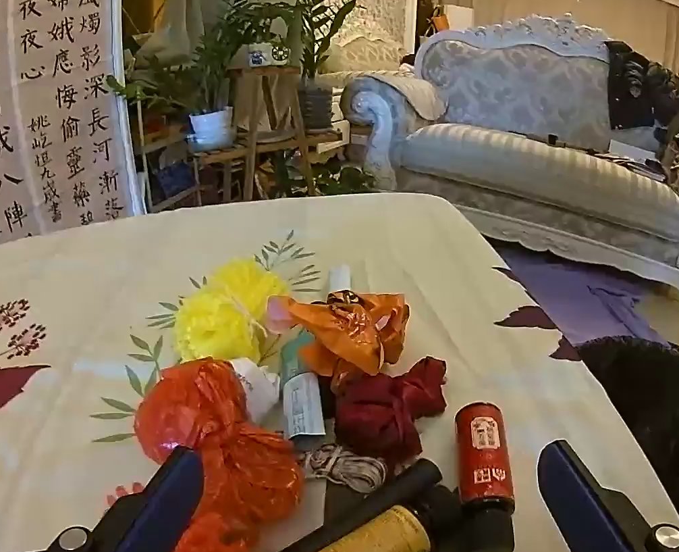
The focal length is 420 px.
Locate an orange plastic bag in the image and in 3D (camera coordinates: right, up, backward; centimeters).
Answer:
(358, 328), at (0.9, -2.4, -19.2)

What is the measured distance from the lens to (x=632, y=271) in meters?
1.436

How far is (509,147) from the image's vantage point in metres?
1.527

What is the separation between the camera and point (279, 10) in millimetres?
1242

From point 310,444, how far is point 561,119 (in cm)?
223.3

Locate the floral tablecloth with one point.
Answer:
[27, 287]

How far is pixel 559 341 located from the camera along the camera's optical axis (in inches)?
9.71

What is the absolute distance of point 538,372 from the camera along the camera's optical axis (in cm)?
22.2

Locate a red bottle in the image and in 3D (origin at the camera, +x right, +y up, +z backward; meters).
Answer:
[484, 456], at (0.060, -0.074, -0.153)

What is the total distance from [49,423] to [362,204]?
1.216 ft

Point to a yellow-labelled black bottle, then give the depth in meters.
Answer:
[364,550], 0.120 meters

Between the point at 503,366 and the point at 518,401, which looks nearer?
the point at 518,401

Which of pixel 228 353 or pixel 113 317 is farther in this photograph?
pixel 113 317

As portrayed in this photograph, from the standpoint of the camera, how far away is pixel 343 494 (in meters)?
0.162

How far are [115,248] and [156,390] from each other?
291 mm

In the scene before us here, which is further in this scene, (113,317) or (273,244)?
(273,244)

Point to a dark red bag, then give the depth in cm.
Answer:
[385, 409], 17.1 cm

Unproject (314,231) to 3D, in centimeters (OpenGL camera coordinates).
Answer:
(-2.4, 4.3, -39.8)

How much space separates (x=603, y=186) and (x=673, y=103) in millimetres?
856

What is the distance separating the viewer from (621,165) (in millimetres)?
1436

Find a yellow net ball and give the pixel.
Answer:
(223, 314)

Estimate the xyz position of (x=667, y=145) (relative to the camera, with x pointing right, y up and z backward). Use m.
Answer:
(1.577, 0.720, -1.494)

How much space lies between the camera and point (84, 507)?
5.81 inches
